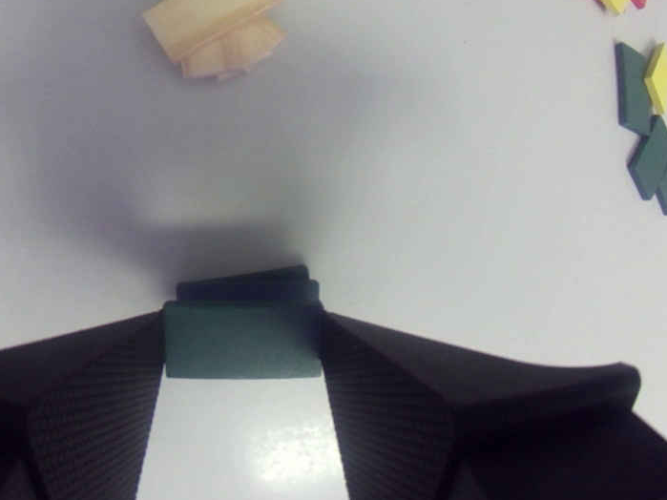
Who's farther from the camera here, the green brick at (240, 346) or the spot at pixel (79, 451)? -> The green brick at (240, 346), by depth.
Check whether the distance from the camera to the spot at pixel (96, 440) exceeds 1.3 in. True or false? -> true
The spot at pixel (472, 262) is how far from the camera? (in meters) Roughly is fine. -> About 0.16 m.
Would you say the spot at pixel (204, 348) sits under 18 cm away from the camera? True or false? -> true
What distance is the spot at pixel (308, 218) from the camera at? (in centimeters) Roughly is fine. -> The camera is 14 cm from the spot at pixel (308, 218).
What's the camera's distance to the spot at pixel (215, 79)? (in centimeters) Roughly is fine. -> The camera is 13 cm from the spot at pixel (215, 79).
